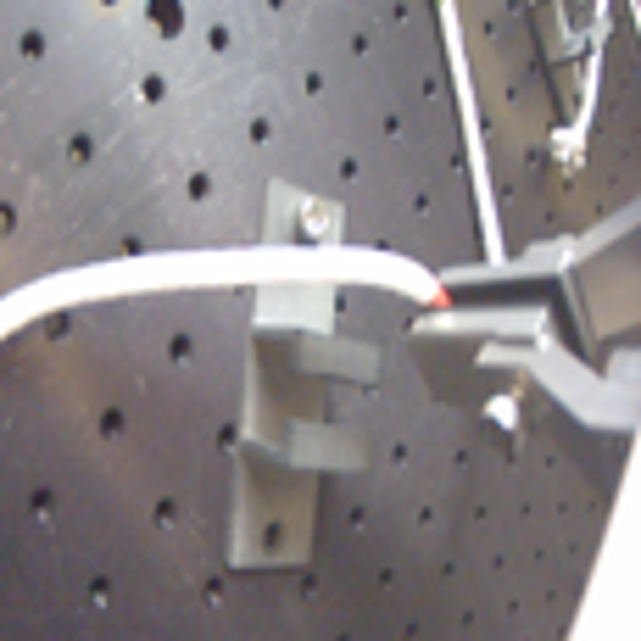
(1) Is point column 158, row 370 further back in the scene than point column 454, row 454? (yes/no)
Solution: No.
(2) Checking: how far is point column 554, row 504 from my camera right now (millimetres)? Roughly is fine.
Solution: 274 mm, roughly.
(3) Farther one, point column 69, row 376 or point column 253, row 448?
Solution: Point column 253, row 448 sits farther back.
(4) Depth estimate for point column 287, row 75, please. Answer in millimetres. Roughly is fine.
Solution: About 178 mm.
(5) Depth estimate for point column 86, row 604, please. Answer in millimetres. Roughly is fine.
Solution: Approximately 140 mm.
